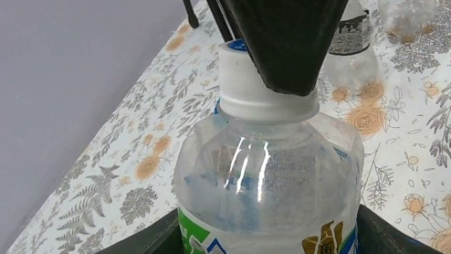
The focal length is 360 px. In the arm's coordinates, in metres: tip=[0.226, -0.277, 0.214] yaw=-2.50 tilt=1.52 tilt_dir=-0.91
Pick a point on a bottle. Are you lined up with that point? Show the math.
Bottle: at (267, 173)
Spot straight below the gripper: (277, 210)
Error right in the picture ≈ 0.017 m (measured parallel to the ground, though from here the point appears left of the landing spot)
Error up in the picture ≈ -0.015 m (measured parallel to the ground, though from here the point appears above the landing spot)
Picture right, in the arm's axes = (cos(yaw), sin(yaw)) = (cos(-2.50), sin(-2.50)) = (-0.801, -0.598)
Picture up, in the arm's axes = (-sin(yaw), cos(yaw)) = (0.598, -0.801)
Move = error right × picture right + error up × picture up = 0.017 × (-0.801, -0.598) + (-0.015) × (0.598, -0.801) = (-0.023, 0.002) m
New position = tip + move = (0.226, -0.277) + (-0.023, 0.002) = (0.203, -0.275) m
Distance to move = √((-0.023)² + 0.002²) = 0.023 m
Lined up (within 0.02 m)? 0.023 ≥ 0.02, so no
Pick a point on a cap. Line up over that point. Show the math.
Cap: at (247, 100)
Spot straight below the gripper: (277, 210)
Error right in the picture ≈ 0.016 m (measured parallel to the ground, though from here the point appears left of the landing spot)
Error up in the picture ≈ 0.002 m
Picture right, in the arm's axes = (cos(yaw), sin(yaw)) = (cos(-2.50), sin(-2.50)) = (-0.801, -0.598)
Picture up, in the arm's axes = (-sin(yaw), cos(yaw)) = (0.598, -0.801)
Move = error right × picture right + error up × picture up = 0.016 × (-0.801, -0.598) + 0.002 × (0.598, -0.801) = (-0.012, -0.011) m
New position = tip + move = (0.226, -0.277) + (-0.012, -0.011) = (0.214, -0.288) m
Distance to move = √((-0.012)² + (-0.011)²) = 0.016 m
Lined up before the move (within 0.02 m)? 0.016 < 0.02, so yes
